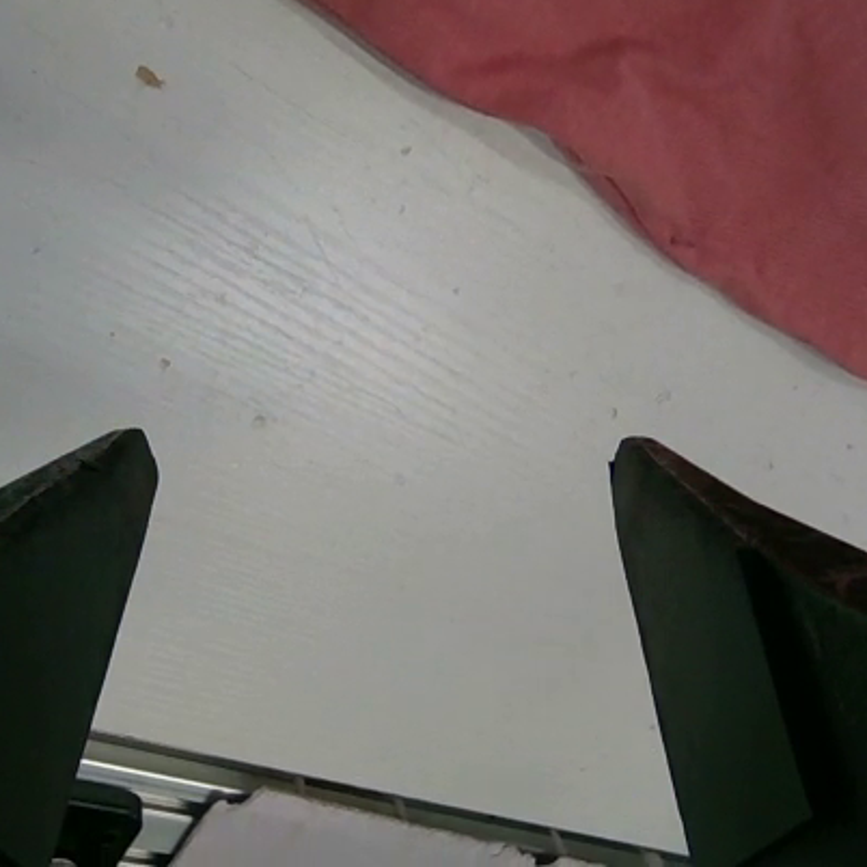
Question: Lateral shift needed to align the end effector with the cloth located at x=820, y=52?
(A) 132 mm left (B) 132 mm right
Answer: B

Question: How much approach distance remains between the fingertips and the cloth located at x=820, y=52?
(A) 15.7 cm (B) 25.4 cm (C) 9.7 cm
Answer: A

